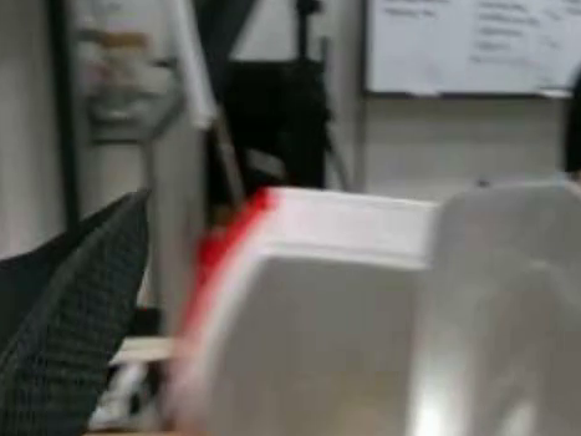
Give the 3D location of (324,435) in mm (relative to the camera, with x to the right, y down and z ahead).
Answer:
(23, 106, 398)

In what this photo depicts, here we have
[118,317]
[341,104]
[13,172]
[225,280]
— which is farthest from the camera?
[341,104]

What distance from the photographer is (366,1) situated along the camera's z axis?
2.374 meters

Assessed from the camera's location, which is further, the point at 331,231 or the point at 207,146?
the point at 207,146

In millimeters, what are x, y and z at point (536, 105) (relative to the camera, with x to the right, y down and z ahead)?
(1137, -389, 2678)

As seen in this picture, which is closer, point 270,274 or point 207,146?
point 270,274

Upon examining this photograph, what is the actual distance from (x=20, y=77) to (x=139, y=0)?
4.790 ft

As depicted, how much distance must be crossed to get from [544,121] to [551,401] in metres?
2.587

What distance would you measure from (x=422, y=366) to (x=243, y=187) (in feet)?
7.833

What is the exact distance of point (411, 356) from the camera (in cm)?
37.1

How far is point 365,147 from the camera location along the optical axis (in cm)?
272.3

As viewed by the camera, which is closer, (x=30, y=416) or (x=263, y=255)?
(x=30, y=416)

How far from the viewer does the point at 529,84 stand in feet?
8.085

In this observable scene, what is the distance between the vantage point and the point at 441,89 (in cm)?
246.2

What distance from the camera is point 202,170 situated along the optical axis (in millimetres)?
2648

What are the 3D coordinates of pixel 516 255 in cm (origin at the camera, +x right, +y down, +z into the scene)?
(13.9, 1.8, 36.0)

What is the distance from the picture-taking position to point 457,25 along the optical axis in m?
2.399

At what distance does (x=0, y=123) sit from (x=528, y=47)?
6.710ft

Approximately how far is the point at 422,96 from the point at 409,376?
2192 millimetres

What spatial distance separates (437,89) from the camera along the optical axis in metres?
2.461

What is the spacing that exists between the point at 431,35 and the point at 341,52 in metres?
0.382

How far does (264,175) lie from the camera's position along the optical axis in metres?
2.642

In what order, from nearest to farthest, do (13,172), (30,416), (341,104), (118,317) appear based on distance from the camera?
(30,416) < (118,317) < (13,172) < (341,104)
